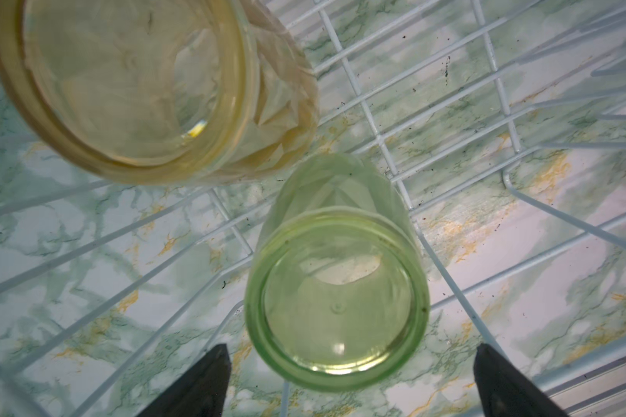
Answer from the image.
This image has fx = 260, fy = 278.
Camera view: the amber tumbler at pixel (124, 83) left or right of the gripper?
left
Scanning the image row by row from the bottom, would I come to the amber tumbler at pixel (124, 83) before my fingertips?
no
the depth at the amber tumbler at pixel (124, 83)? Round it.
7 centimeters
